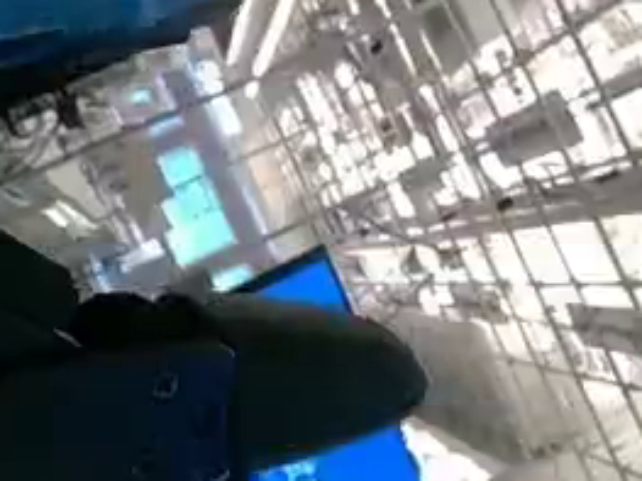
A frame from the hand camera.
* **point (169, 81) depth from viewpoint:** 5.38 metres
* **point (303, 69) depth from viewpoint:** 6.14 metres
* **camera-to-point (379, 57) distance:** 6.24 metres
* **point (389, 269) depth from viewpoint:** 6.50 metres
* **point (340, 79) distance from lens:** 6.29 metres
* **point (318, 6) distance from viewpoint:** 6.06 metres
